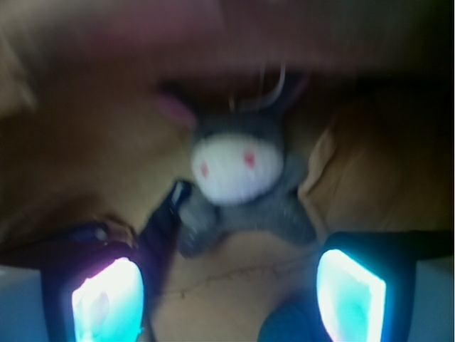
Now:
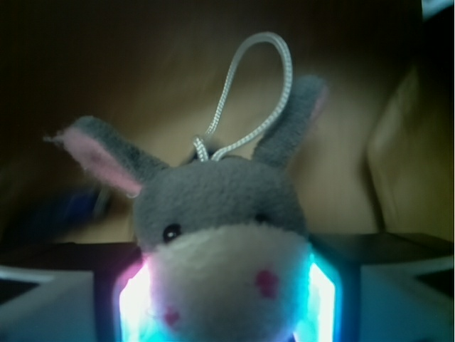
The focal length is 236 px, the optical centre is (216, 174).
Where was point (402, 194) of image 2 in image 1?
[334, 217]
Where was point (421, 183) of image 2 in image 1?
[351, 208]
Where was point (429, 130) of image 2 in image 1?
[357, 163]
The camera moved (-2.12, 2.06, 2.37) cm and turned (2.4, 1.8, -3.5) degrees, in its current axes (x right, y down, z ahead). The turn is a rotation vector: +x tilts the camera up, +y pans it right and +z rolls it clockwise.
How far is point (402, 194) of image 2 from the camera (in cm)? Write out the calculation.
Match in image 1: (334, 217)
Lens distortion: too large to triangulate
Depth by eye ≈ 8.5 cm
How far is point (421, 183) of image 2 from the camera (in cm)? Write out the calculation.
Match in image 1: (351, 208)
Lens distortion: too large to triangulate
Depth by eye ≈ 8.4 cm
